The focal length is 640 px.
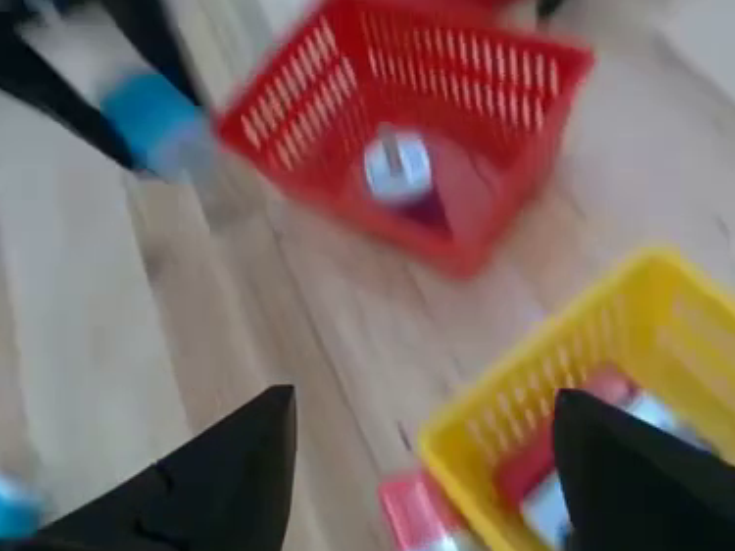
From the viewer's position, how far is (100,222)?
1.283 ft

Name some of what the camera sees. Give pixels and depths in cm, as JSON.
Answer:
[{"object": "red charger", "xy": [422, 524], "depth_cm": 22.9}]

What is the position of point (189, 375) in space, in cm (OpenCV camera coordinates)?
(-9.1, 5.1, 32.2)

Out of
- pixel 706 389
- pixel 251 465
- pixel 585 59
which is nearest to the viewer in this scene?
pixel 251 465

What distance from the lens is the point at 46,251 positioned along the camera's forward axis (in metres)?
0.393

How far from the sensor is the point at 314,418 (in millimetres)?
292

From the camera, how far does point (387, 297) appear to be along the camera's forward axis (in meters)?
0.311

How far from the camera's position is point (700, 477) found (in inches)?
2.81

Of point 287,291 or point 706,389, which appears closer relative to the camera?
point 706,389

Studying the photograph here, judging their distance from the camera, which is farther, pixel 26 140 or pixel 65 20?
pixel 65 20

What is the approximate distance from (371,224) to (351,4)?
124 mm

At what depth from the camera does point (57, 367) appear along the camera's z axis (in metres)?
0.348

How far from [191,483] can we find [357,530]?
21.2 centimetres

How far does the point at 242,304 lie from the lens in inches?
13.12

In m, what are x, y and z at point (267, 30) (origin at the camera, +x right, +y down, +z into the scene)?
(-0.067, -0.163, 0.430)

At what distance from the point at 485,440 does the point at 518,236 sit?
0.113 metres

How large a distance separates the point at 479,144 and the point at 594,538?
0.885 feet

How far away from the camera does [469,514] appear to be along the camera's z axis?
0.200 m
